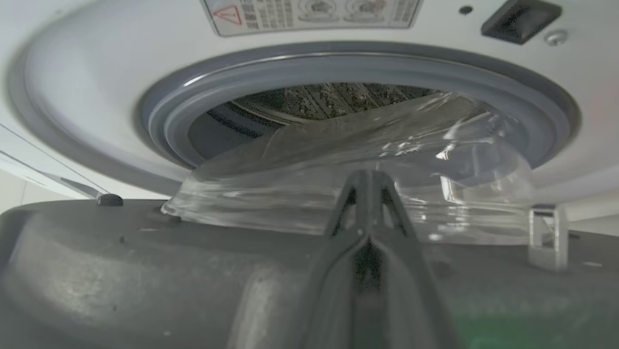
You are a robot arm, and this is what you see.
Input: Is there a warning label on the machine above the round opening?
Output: Yes, a label with a warning triangle is above the opening.
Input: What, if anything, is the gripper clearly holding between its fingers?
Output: Nothing that can be seen
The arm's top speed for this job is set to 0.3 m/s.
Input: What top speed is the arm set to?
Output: 0.3 m/s
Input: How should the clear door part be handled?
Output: Move it gently and avoid scraping or knocking it, since its clear surface could scratch.
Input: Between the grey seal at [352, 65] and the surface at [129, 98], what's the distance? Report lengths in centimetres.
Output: about 13 centimetres
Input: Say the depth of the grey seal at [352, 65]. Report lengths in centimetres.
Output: about 18 centimetres
